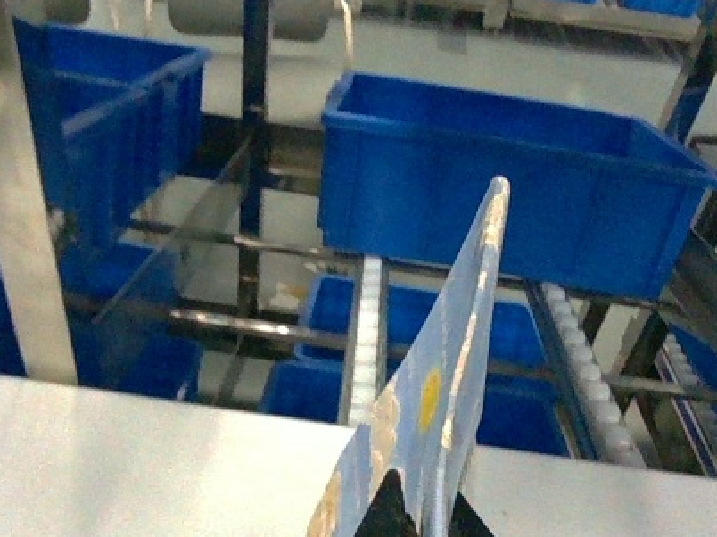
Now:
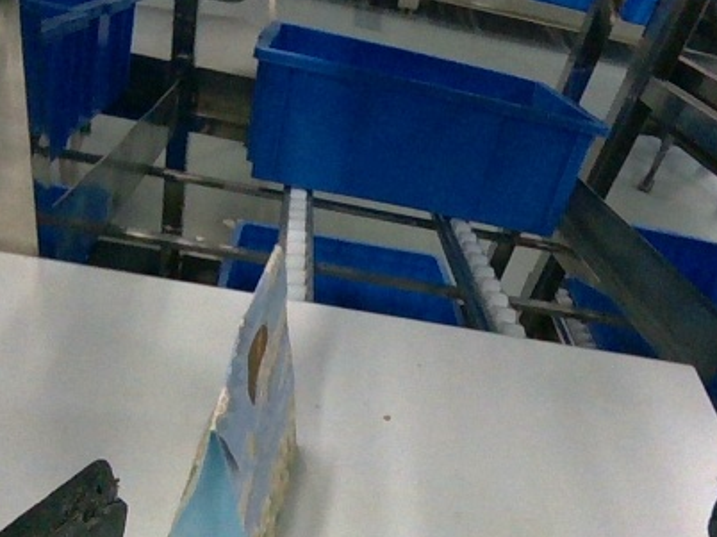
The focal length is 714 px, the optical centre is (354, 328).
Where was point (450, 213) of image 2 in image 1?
[541, 277]
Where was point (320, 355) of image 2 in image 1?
hidden
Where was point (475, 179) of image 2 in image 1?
[569, 240]
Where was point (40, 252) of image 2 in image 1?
[79, 378]
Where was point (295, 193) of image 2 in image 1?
[369, 264]
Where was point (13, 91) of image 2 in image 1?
[35, 223]
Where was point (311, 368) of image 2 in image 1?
hidden
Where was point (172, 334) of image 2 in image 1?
[218, 481]
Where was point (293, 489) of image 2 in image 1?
out of view
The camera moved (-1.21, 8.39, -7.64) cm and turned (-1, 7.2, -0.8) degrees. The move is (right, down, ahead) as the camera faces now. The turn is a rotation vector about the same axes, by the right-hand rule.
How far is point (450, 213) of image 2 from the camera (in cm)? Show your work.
Match in image 1: (541, 277)
Lens distortion: small
With the camera's turn undone = (541, 277) rotated by (1, -7.2, 0.8) degrees = (449, 268)
Parallax in y = 268 − 213 = 55 px
Pixels from centre = 268 − 328 = -60 px
Depth = (focal length × move down − pixels from centre × move ahead) / parallax = (714 × 8.39 − (-60) × (-7.64)) / 55 = (5990.46 − 458.4) / 55 = 5532.06 / 55 = 100.6 cm
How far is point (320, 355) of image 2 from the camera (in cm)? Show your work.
Match in image 1: hidden, so can't triangulate
Depth ≈ 53.0 cm
